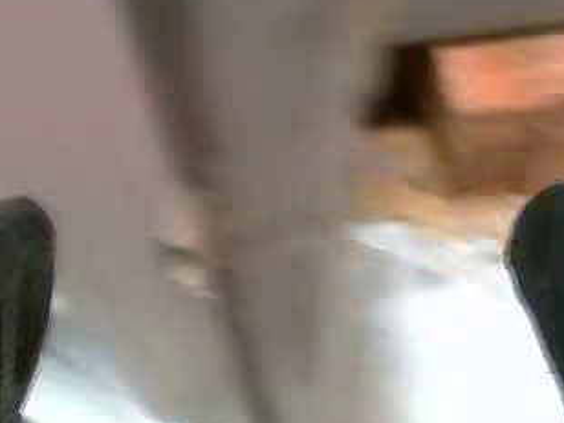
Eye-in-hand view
the point at [522, 255] depth (cm) = 10
direct distance the point at [456, 422]–the point at [449, 39] (cm) = 41
depth of the point at [425, 191] (cm) = 91
the point at [422, 237] z distance from camera (cm) = 89
real distance the point at [425, 191] to the point at [522, 255] (cm) = 82
the point at [449, 39] z-depth (cm) = 81
